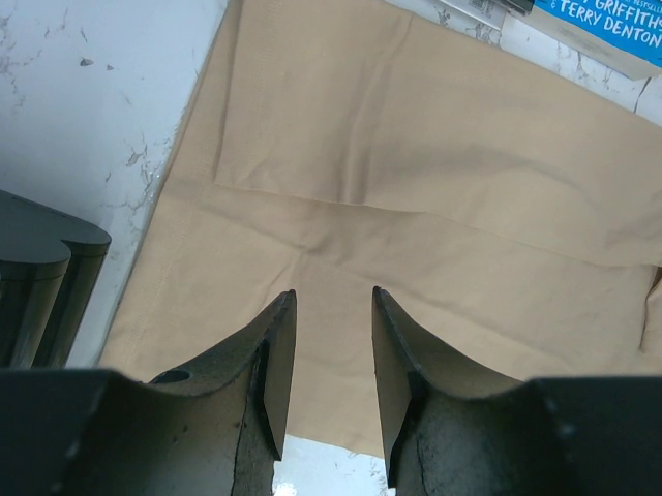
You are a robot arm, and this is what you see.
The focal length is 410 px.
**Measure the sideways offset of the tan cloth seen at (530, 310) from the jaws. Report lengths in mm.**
172 millimetres to the right

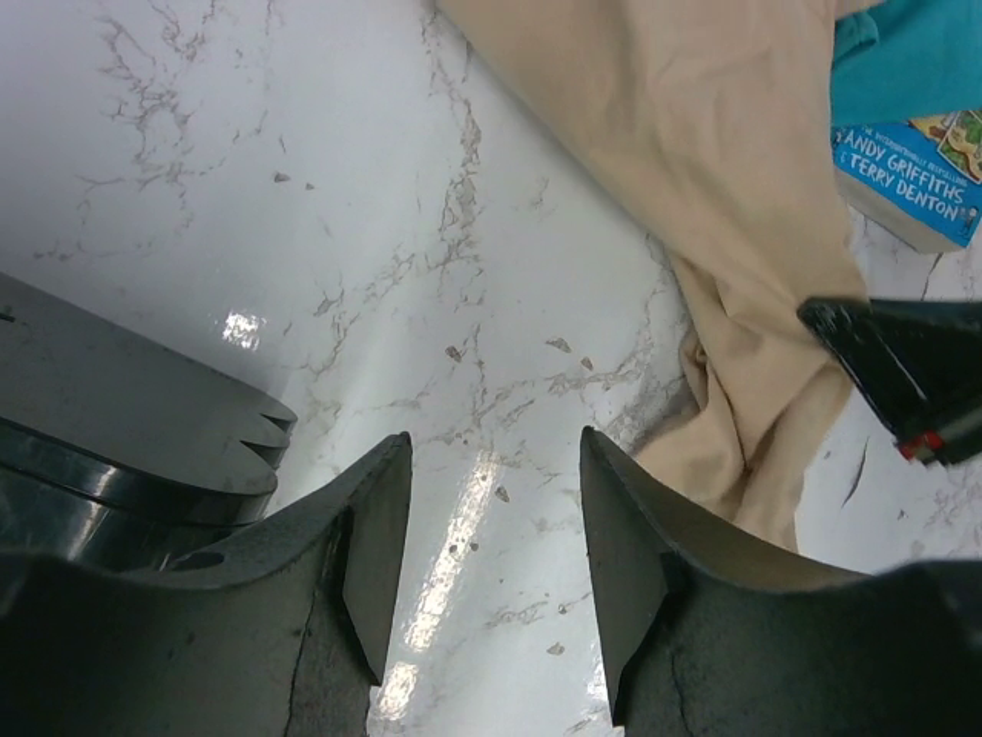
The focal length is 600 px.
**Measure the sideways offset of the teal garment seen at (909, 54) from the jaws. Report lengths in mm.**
233 millimetres to the right

